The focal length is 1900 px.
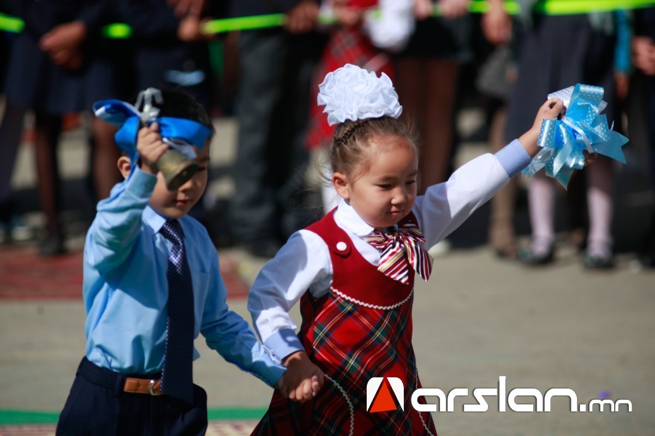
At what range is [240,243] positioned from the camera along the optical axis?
1293cm

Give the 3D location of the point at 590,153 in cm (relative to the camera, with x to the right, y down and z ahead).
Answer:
(80, -19, 575)

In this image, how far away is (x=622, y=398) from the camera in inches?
332

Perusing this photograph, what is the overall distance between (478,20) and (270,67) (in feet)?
5.91

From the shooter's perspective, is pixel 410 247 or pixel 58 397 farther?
pixel 58 397

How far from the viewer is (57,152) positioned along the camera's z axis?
41.1ft

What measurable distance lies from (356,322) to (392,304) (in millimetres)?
137

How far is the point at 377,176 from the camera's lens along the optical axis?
5.61 metres

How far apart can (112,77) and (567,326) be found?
3.41 m

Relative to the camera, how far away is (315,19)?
40.0 ft

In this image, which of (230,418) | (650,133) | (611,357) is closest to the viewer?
(230,418)

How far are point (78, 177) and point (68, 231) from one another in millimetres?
4061

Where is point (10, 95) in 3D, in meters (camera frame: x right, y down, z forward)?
(-2.01, -0.78, 12.04)

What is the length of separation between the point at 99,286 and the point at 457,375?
397 centimetres

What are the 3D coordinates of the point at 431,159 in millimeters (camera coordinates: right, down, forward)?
(723, -404, 13195)

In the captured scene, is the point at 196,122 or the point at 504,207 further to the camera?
the point at 504,207

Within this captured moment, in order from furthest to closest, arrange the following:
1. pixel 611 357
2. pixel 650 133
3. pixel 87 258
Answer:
pixel 650 133 > pixel 611 357 > pixel 87 258

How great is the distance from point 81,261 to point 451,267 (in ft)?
7.98

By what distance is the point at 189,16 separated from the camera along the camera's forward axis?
12.2 m

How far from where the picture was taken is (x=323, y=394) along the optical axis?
563 centimetres

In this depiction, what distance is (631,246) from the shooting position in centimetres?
1327

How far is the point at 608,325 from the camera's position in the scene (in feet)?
34.2

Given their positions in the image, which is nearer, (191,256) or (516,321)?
(191,256)
